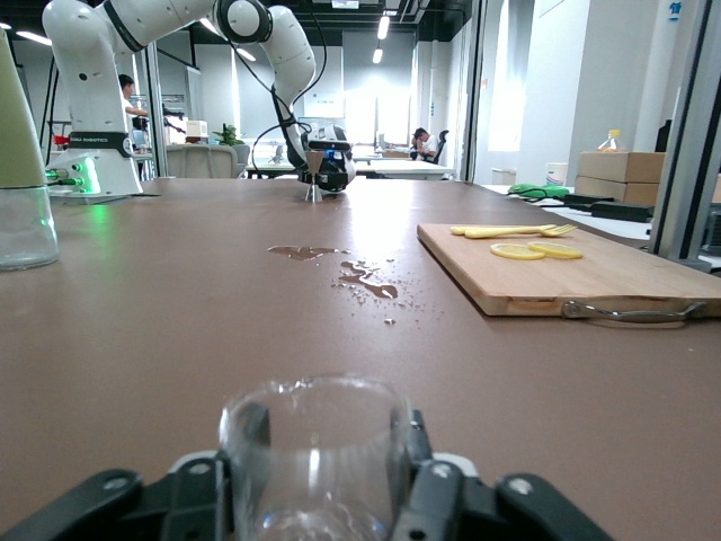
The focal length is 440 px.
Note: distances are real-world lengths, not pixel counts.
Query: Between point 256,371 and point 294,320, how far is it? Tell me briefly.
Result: Around 79 mm, point to point.
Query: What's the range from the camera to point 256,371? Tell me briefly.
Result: About 254 mm.
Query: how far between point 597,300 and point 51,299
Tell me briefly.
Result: Close to 448 mm.
